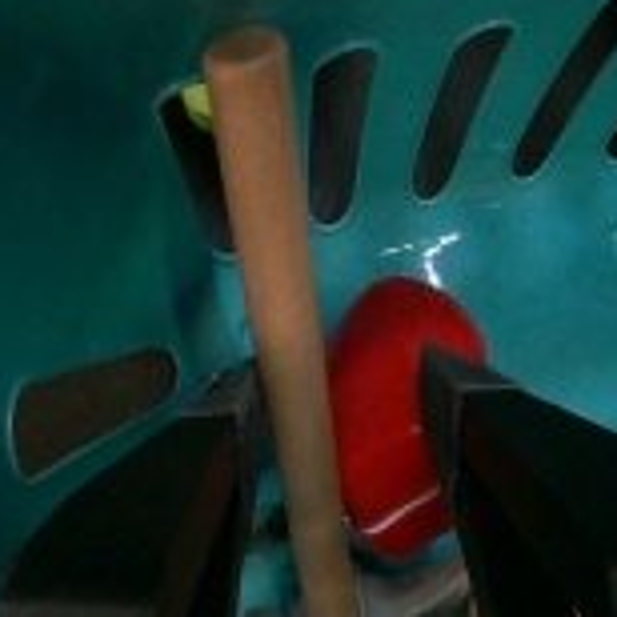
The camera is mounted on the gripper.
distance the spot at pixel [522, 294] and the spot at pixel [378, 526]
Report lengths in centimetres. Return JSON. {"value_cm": 8.1}
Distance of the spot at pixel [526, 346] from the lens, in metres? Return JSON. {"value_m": 0.199}
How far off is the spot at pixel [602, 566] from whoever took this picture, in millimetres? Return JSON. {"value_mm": 72}
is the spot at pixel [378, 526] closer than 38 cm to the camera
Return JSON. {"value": true}
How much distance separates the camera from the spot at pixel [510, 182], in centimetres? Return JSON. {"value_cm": 19.4}
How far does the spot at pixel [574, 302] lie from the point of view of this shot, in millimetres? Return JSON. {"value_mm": 200}
